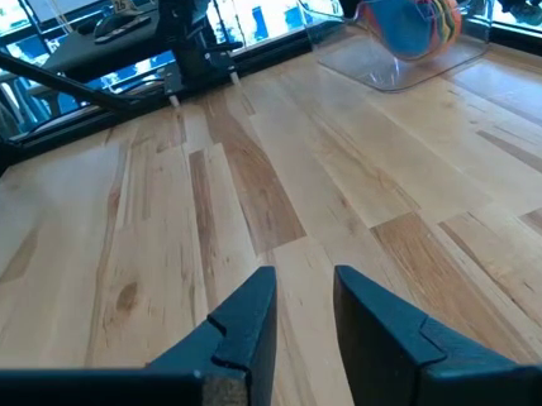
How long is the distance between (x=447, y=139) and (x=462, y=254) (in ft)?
0.49

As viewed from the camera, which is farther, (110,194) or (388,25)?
(110,194)

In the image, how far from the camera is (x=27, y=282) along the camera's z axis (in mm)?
389

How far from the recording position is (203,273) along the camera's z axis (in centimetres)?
32.5

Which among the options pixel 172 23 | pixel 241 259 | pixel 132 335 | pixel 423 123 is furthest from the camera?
pixel 172 23

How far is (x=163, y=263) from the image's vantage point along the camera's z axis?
13.83 inches

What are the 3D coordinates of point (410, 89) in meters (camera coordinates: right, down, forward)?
(0.164, -0.133, 0.481)

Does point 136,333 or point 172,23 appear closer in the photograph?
point 136,333

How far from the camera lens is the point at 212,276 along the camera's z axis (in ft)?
1.05

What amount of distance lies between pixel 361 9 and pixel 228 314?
464 millimetres

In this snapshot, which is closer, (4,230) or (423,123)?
(423,123)

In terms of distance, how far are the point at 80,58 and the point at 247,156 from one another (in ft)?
2.46

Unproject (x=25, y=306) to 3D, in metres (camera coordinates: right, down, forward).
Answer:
(-0.217, 0.092, 0.358)

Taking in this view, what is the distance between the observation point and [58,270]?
391mm

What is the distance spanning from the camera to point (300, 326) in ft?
0.84

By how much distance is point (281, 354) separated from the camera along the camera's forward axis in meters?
0.24

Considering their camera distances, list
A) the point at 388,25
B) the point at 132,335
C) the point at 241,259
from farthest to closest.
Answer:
the point at 388,25 → the point at 241,259 → the point at 132,335

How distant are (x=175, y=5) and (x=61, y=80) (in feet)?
0.71

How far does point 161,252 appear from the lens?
364 millimetres

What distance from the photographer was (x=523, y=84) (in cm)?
41.6

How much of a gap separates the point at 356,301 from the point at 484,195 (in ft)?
0.86

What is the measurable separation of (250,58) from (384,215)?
491 mm

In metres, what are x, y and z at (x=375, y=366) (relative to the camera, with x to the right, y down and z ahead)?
(0.019, 0.030, 0.075)
